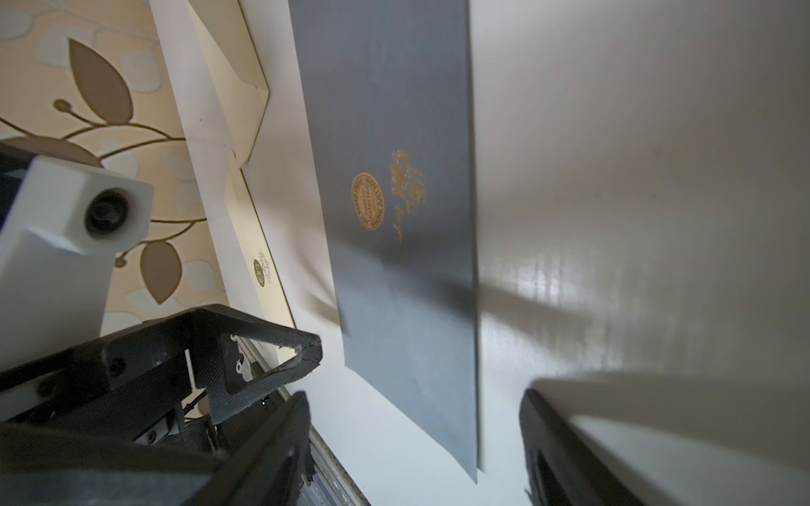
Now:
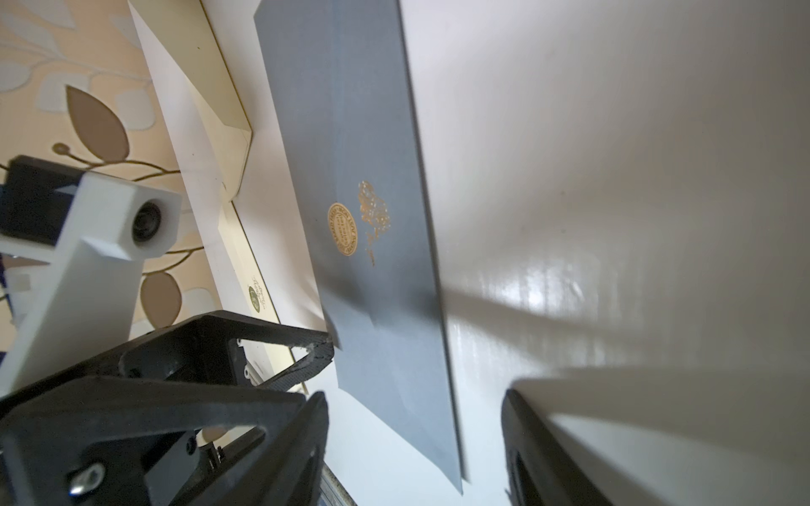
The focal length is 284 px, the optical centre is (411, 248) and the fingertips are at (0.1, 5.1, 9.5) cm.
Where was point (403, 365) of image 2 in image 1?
[422, 350]
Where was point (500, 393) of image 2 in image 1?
[520, 390]
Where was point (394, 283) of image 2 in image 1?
[422, 262]
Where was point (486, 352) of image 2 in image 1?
[510, 347]
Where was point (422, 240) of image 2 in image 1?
[462, 219]
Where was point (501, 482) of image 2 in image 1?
[520, 481]
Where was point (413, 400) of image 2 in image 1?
[430, 385]
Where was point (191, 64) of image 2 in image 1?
[208, 11]
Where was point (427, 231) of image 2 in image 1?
[469, 209]
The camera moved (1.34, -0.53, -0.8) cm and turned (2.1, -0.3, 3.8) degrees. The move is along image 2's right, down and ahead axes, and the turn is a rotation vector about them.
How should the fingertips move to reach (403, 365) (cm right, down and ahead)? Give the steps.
Same point in image 1: (422, 350)
Lens distortion: small
Corrected for the turn = (422, 350) rotated by (-2.1, 0.3, -3.8) degrees = (431, 361)
Parallax in x = 431 - 403 = 28 px
Pixels from centre = 431 - 411 = 20 px
Depth = (focal length * move right - pixels from centre * move ahead) / parallax = (284 * 1.34 - 20 * (-0.8)) / 28 = (380.56 - (-16)) / 28 = 396.56 / 28 = 14.2 cm
Right of the camera ~ -0.4 cm
Down from the camera ~ 5.5 cm
Offset = (right, down, depth) - fingertips = (-0.4, 5.5, 14.2) - (0.1, 5.1, 9.5) = (-0.5, 0.4, 4.7) cm
Between the fingers? no
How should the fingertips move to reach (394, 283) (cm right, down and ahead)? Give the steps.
Same point in image 1: (422, 262)
Lens distortion: small
Corrected for the turn = (422, 262) rotated by (-2.1, 0.3, -3.8) degrees = (425, 272)
Parallax in x = 425 - 394 = 31 px
Pixels from centre = 425 - 411 = 14 px
Depth = (focal length * move right - pixels from centre * move ahead) / parallax = (284 * 1.34 - 14 * (-0.8)) / 31 = (380.56 - (-11.2)) / 31 = 391.76 / 31 = 12.6 cm
Right of the camera ~ -0.7 cm
Down from the camera ~ 1.4 cm
Offset = (right, down, depth) - fingertips = (-0.7, 1.4, 12.6) - (0.1, 5.1, 9.5) = (-0.8, -3.7, 3.1) cm
Between the fingers? no
